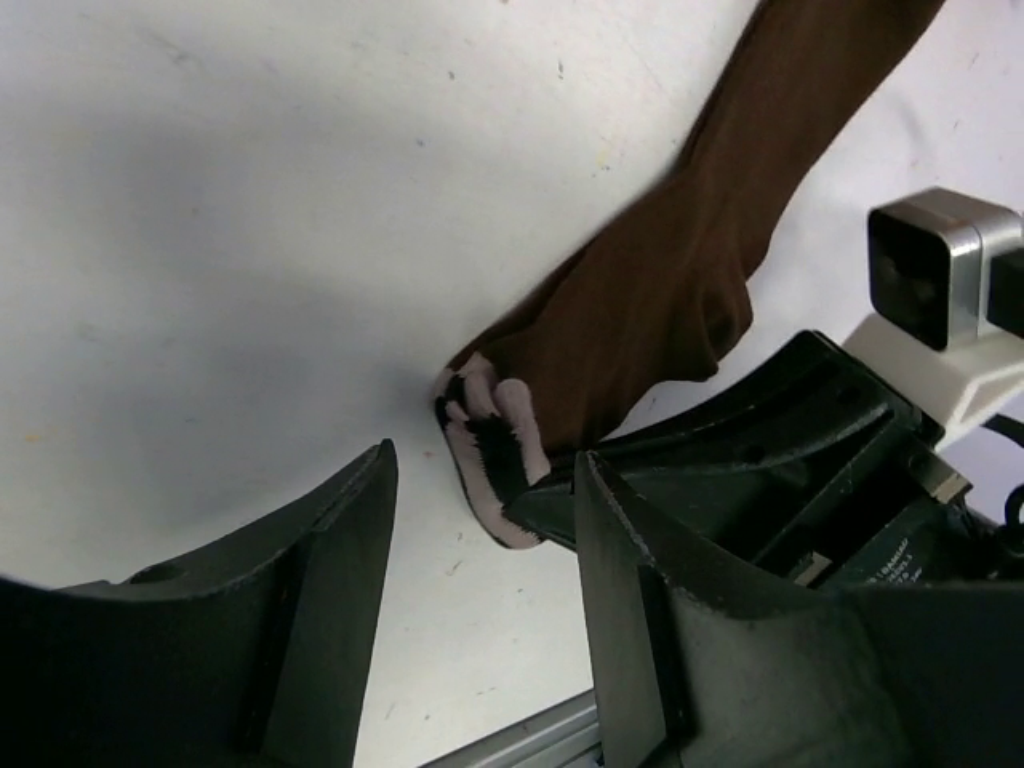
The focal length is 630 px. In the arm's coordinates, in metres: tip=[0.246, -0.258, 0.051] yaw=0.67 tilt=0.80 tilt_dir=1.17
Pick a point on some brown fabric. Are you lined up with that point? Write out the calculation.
Brown fabric: at (645, 311)
Where the gripper would land if it went straight down: (389, 394)
Offset right in the image ~ 0.100 m
Offset up in the image ~ 0.000 m
Image right, in the arm's axes = (cos(yaw), sin(yaw)) = (cos(0.67), sin(0.67)) = (0.784, 0.621)
Image up, in the arm's axes = (-sin(yaw), cos(yaw)) = (-0.621, 0.784)
Move = offset right * image right + offset up * image up = 0.100 * (0.784, 0.621) + 0.000 * (-0.621, 0.784) = (0.078, 0.062) m
New position = tip + move = (0.246, -0.258) + (0.078, 0.062) = (0.324, -0.196) m
Length of the move = sqrt(0.078**2 + 0.062**2) = 0.100 m
Lined up (within 0.02 m)? 0.100 >= 0.02, so no
